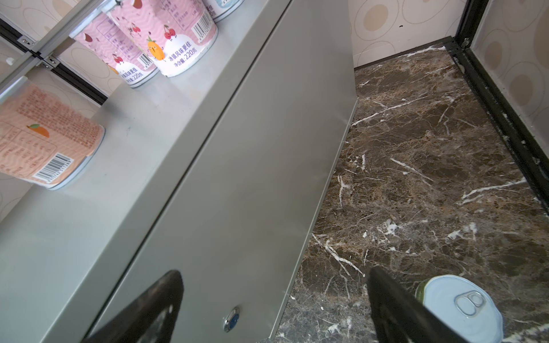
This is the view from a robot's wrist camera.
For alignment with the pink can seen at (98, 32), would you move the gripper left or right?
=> Left.
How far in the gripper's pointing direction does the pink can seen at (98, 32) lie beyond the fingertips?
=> About 15.8 cm.
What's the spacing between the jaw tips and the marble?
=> About 38.4 cm.
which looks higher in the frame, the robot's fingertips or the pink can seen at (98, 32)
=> The pink can seen at (98, 32).
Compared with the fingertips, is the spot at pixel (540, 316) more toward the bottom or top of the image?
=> Bottom.
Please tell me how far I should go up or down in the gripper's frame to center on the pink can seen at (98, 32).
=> 11.5 cm up.
